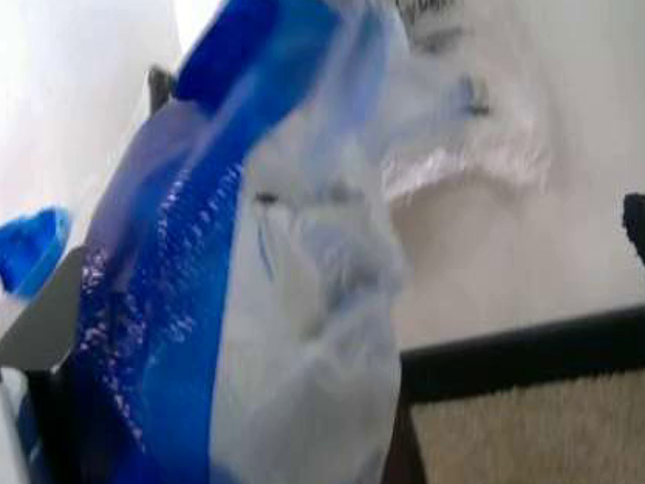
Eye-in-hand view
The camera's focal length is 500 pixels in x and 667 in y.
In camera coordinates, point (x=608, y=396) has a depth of 44.5 cm.
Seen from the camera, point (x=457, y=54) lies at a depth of 36.5 cm.
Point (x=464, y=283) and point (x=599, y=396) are 14.3 cm apart.
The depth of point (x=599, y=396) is 45.0 cm.
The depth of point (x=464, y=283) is 48.8 cm.
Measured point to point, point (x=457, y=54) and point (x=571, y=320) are 22.7 cm apart.
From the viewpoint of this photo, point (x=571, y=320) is 45.6 cm away.
